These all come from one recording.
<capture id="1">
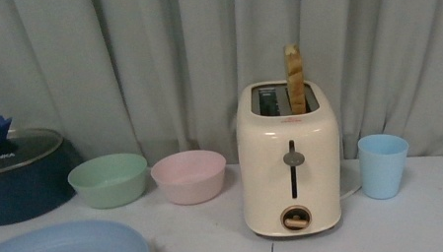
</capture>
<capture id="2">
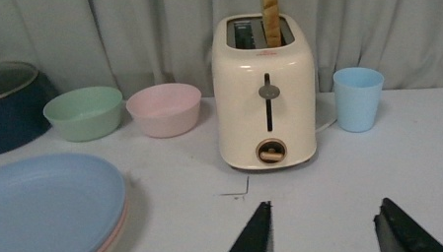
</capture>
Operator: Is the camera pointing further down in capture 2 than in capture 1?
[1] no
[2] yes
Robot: [2]
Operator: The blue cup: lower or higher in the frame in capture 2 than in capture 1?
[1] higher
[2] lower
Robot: [1]
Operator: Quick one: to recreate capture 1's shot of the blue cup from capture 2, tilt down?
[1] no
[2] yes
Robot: [1]
